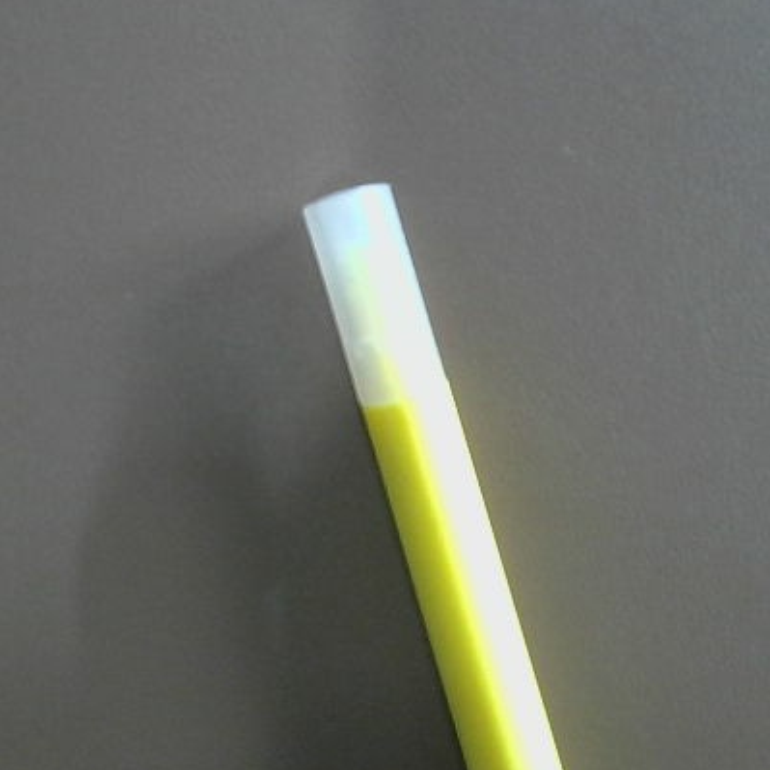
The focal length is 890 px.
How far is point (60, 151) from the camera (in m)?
0.157
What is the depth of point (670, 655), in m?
0.160
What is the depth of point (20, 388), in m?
0.158
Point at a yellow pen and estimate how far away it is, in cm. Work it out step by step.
Pixel: (367, 269)
Edge pixels: (390, 503), (475, 477)
Span in pixels = sqrt((475 - 390)^2 + (503 - 477)^2) = 89 px
Physical span: about 1.5 cm
Depth = focal length * physical span / span in pixels = 890 * 1.5 / 89 = 15.0 cm
